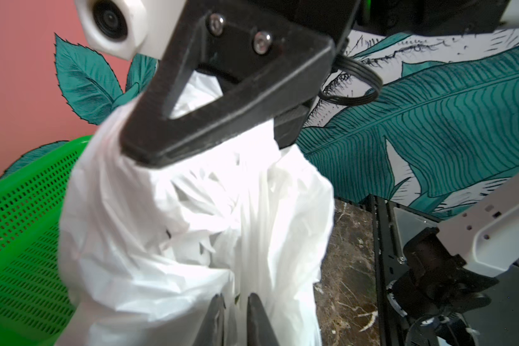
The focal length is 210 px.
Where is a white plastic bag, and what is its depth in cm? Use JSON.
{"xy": [198, 229], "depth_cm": 7.2}
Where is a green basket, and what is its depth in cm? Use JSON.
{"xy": [3, 307], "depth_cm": 29.7}
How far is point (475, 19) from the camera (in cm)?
12.4
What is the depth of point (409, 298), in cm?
34.7
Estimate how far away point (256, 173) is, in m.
0.088
